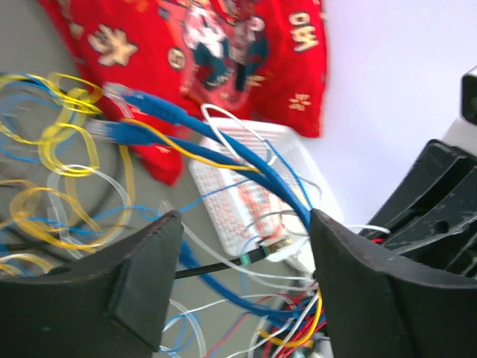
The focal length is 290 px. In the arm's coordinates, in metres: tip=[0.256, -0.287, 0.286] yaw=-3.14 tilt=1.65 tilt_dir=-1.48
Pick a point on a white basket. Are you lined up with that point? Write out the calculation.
White basket: at (231, 215)
Spot straight below the gripper: (47, 338)
Error right in the picture ≈ 0.169 m
Error up in the picture ≈ 0.217 m
Picture right, in the arm's axes = (cos(yaw), sin(yaw)) = (cos(-3.14), sin(-3.14)) = (-1.000, -0.002)
Picture up, in the arm's axes = (-sin(yaw), cos(yaw)) = (0.002, -1.000)
Move = error right * picture right + error up * picture up = 0.169 * (-1.000, -0.002) + 0.217 * (0.002, -1.000) = (-0.169, -0.217) m
Target = tip + move = (0.256, -0.287) + (-0.169, -0.217) = (0.087, -0.504) m
Distance to move = sqrt((-0.169)^2 + (-0.217)^2) = 0.275 m
Lined up (within 0.02 m)? 0.275 >= 0.02, so no
